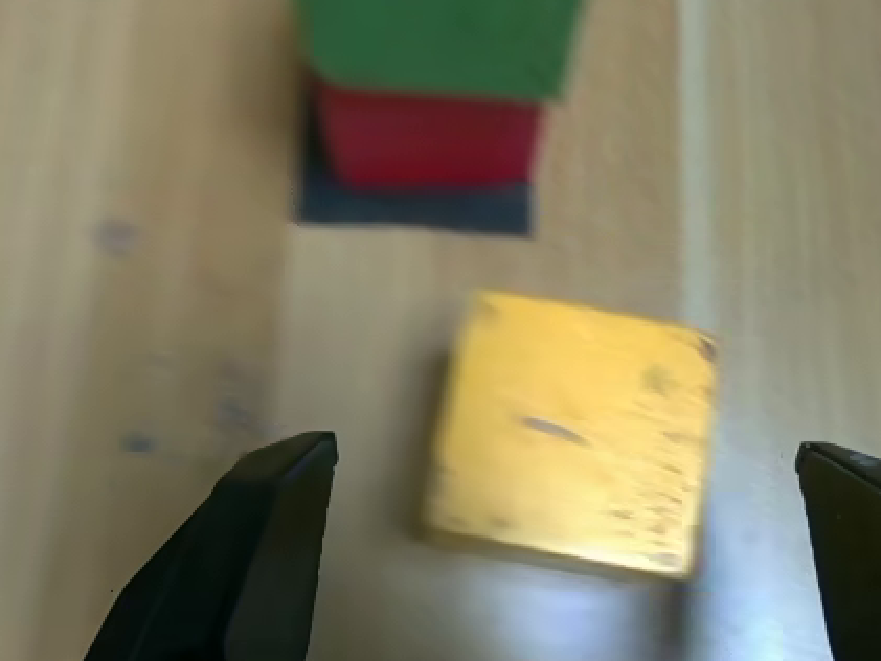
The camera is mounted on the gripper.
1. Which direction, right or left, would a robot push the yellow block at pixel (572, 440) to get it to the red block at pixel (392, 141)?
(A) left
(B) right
A
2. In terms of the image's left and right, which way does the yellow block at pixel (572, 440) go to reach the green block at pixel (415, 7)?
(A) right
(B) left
B
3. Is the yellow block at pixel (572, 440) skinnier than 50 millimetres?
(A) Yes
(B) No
A
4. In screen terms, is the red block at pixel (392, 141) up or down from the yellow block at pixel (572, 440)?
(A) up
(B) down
A
